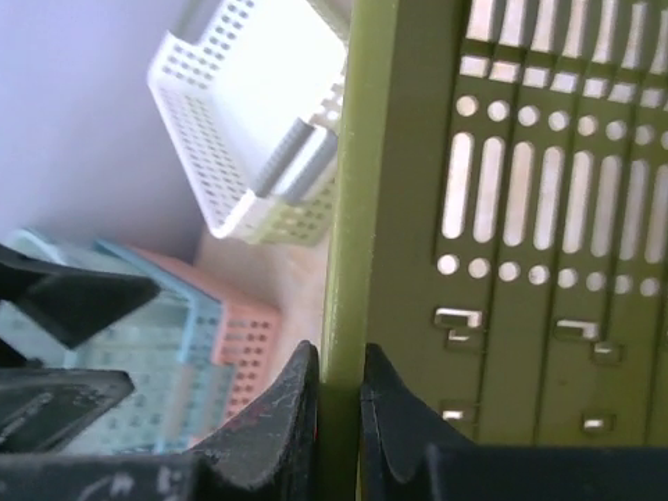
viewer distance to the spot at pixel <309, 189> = 50.1 cm.
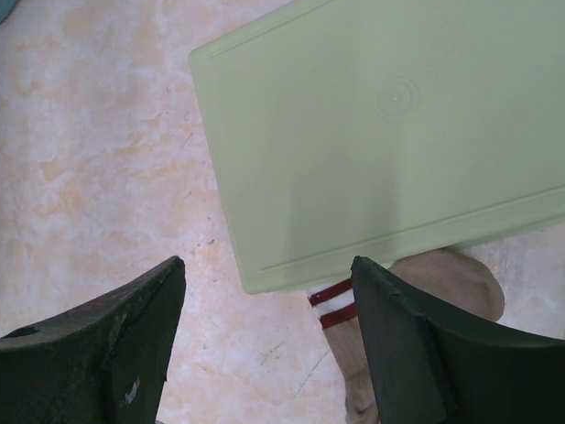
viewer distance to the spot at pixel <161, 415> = 35.4 cm.
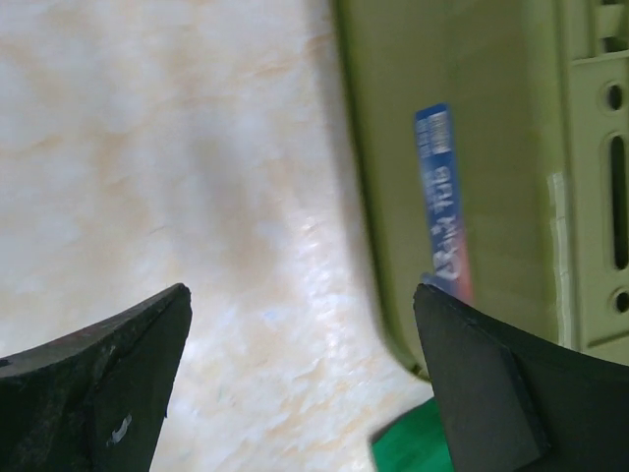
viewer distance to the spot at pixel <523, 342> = 8.9 cm.
